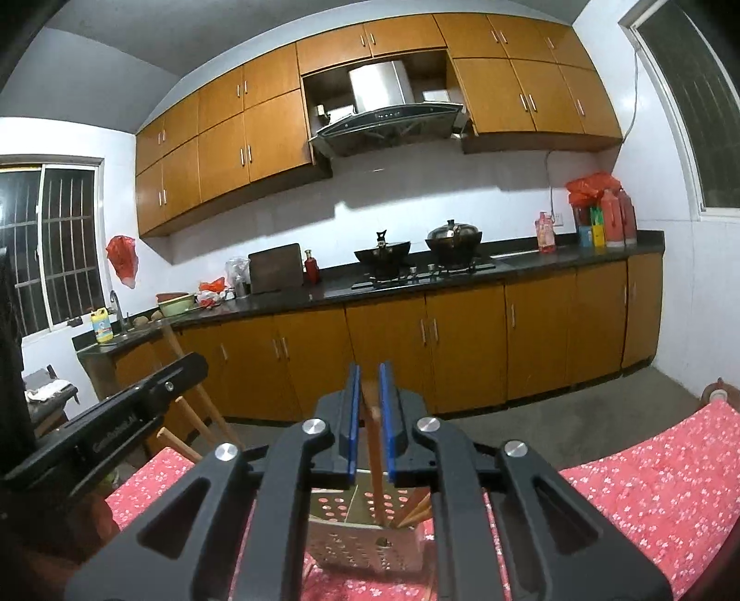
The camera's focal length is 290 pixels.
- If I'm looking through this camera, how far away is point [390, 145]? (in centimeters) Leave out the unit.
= 162.4
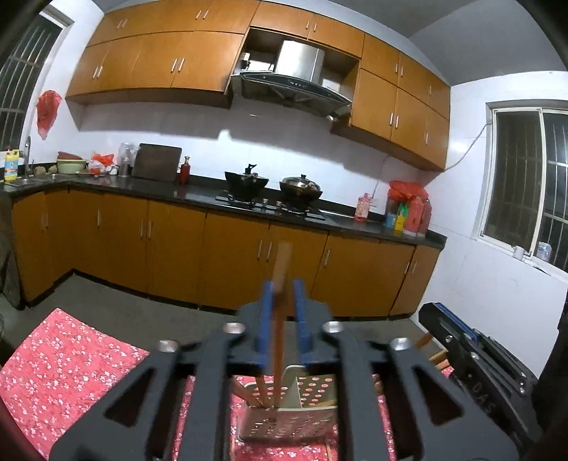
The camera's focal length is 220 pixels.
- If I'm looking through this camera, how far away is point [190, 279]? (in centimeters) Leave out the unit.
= 129.4
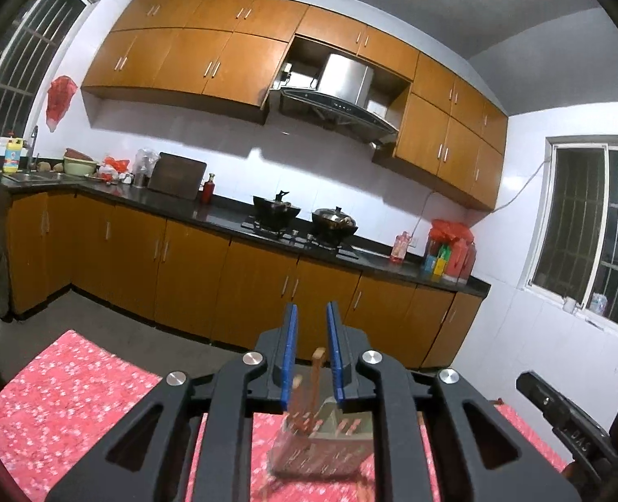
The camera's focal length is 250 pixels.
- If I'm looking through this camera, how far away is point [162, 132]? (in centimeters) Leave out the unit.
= 155.9
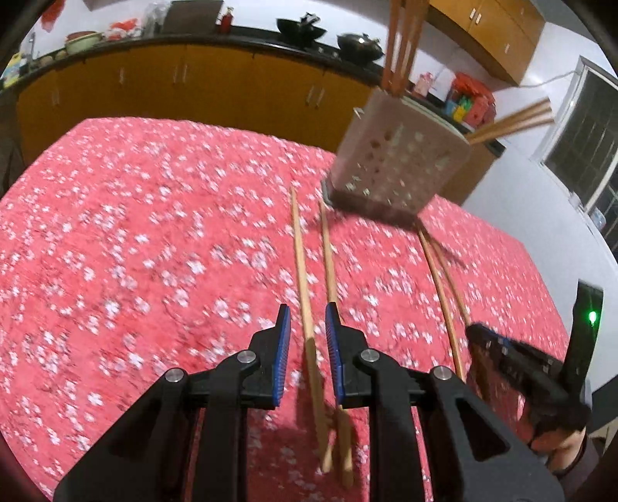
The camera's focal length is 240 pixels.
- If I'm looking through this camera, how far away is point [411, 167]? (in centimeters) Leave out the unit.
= 22.9
